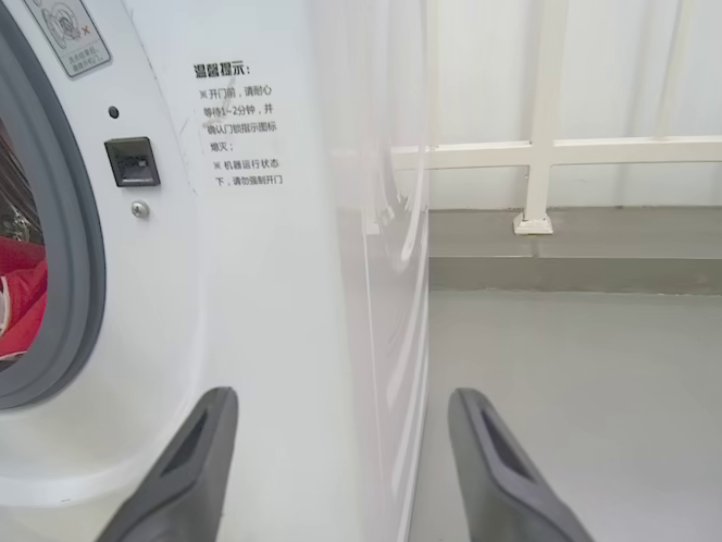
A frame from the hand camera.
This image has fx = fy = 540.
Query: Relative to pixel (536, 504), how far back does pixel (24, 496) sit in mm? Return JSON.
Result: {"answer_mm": 299}
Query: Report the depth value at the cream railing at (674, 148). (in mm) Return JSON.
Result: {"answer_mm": 1109}
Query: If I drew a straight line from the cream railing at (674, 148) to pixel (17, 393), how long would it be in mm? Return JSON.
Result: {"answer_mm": 1181}
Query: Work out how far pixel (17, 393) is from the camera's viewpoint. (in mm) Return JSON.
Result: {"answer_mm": 344}
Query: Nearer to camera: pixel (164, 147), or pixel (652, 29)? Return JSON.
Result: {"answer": "pixel (164, 147)"}
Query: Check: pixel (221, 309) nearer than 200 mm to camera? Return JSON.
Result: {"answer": false}
